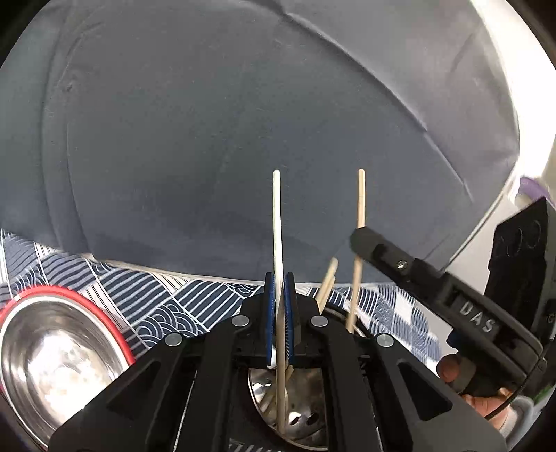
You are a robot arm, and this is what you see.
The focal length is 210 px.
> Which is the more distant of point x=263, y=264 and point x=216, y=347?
Point x=263, y=264.
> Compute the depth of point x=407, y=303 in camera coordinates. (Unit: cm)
48.7 centimeters.
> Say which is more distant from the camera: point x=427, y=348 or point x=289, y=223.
Point x=427, y=348.
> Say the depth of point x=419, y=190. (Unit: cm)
27.1 centimeters.
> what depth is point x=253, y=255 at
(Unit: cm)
27.9 centimeters.
